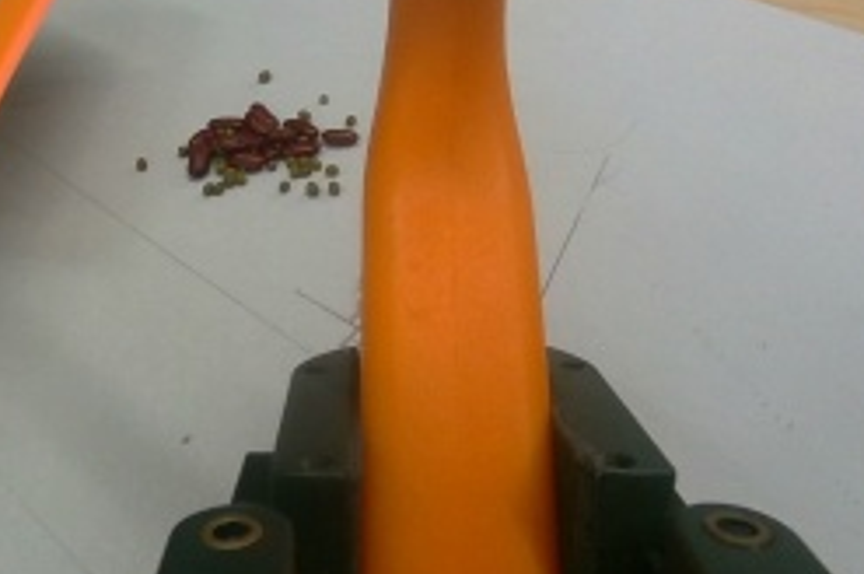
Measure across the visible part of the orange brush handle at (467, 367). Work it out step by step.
Real size ≈ 2.1 cm
Opposite edges: (365, 367), (543, 367)
Apparent size = 543 − 365 = 178 px
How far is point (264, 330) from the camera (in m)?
0.252
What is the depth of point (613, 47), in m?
0.348
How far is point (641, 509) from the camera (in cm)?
7.5
